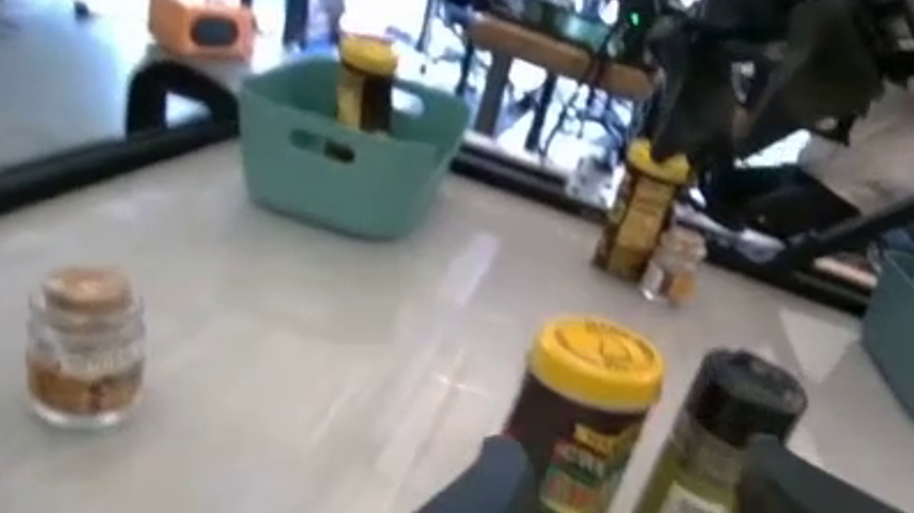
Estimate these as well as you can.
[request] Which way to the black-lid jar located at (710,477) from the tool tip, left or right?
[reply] right
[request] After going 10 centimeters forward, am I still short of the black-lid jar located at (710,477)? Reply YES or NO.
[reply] YES
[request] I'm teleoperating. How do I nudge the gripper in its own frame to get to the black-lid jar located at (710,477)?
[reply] 4.6 centimeters to the right; 9.0 centimeters down; 15.8 centimeters forward
